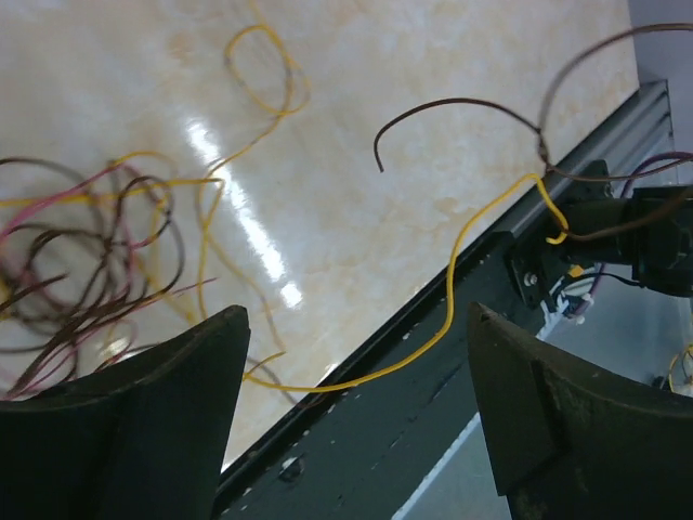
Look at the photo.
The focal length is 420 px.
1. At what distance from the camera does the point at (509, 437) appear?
10.4 cm
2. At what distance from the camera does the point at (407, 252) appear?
31.5 cm
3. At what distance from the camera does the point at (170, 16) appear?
20.6 cm
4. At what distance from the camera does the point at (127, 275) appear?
20.5 cm
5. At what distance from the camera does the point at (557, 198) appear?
42.0 cm
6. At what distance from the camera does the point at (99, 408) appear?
6.4 cm
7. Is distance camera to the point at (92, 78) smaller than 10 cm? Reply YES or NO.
NO
